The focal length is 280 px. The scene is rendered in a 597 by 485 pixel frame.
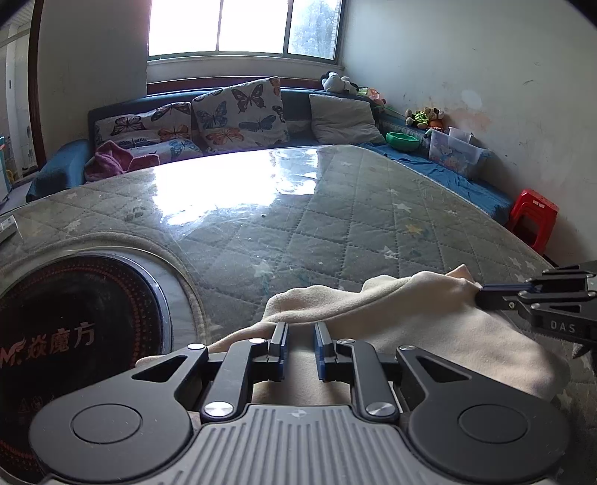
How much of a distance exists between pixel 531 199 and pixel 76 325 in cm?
187.4

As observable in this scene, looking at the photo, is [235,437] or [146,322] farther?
[146,322]

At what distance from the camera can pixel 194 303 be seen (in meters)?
0.195

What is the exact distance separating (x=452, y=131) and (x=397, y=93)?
0.824 metres

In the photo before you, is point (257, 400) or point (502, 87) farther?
point (502, 87)

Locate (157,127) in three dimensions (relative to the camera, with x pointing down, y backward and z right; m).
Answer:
(-0.775, -1.296, -0.829)

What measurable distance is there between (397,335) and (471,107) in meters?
2.218

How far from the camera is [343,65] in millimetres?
2491

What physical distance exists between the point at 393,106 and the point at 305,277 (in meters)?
2.588

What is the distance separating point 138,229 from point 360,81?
9.600 feet

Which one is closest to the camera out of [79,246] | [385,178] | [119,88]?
[79,246]

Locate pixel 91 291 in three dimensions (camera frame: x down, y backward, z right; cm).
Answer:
(2.6, -18.7, -18.2)

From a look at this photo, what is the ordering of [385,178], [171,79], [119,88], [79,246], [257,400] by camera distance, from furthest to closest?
[171,79] > [119,88] > [385,178] > [79,246] > [257,400]

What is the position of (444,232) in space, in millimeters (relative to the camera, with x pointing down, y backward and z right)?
(-37, -318, 184)

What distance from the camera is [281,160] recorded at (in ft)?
1.501

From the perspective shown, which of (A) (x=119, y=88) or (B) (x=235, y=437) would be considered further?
(A) (x=119, y=88)

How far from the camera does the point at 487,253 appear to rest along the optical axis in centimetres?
29.0

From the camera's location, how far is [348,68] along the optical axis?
8.045 ft

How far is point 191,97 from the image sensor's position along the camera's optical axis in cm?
142.7

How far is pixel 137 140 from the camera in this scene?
1.228 m

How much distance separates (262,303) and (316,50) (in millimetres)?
3195

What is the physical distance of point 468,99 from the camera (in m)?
1.541

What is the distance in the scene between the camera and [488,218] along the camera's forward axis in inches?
14.95
